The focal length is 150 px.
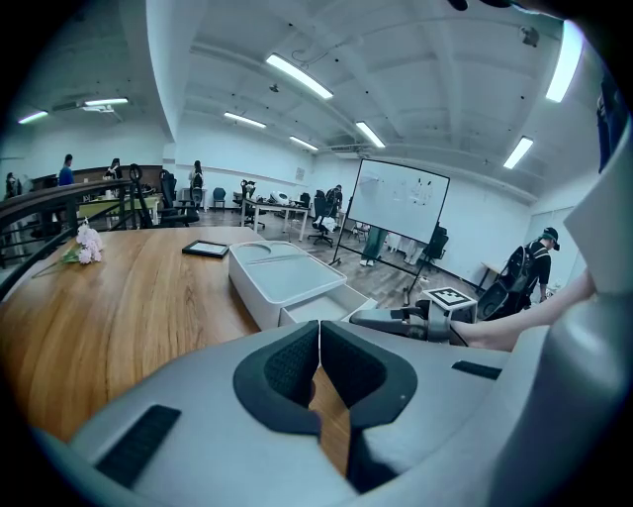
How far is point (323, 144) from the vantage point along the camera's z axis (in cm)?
554.0

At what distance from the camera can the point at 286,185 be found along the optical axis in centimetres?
635.1

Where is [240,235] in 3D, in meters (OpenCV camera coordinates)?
(-0.386, -0.083, 0.715)

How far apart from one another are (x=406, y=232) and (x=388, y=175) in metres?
0.846

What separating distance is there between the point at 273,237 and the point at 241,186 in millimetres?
1547

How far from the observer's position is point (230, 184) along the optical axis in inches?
193.57

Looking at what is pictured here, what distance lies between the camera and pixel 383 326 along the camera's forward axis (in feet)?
0.613

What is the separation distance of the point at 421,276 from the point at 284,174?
6370mm

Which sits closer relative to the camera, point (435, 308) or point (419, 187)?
point (435, 308)

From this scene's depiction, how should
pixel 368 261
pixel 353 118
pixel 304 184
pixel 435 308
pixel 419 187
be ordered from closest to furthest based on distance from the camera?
1. pixel 435 308
2. pixel 419 187
3. pixel 368 261
4. pixel 353 118
5. pixel 304 184

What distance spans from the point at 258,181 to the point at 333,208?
3.885 m

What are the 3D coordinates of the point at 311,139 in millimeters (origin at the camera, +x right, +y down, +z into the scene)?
(-199, -4554, 5200)

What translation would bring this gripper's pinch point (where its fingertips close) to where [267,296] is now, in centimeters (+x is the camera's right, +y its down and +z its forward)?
(-8.7, 2.1, 12.0)

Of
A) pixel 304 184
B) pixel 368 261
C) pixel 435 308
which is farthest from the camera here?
pixel 304 184

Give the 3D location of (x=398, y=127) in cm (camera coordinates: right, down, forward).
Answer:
(241.2, -364.7, 328.1)

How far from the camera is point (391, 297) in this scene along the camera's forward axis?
200.7 centimetres

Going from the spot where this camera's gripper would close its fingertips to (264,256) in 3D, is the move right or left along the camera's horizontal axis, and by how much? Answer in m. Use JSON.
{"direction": "left", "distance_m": 0.135}

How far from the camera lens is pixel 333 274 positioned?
1.159 feet

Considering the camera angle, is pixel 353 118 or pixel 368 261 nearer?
pixel 368 261

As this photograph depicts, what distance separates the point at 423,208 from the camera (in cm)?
171.1

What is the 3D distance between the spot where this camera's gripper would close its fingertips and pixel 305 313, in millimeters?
216

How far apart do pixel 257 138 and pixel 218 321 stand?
6.660 m

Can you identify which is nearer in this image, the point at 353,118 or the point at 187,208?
the point at 187,208

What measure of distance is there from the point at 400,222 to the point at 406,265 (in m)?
2.177

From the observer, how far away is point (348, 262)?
2925 millimetres

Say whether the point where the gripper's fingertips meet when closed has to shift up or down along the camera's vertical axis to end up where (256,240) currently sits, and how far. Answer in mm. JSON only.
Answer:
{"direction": "up", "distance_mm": 108}

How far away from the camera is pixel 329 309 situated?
1.098ft
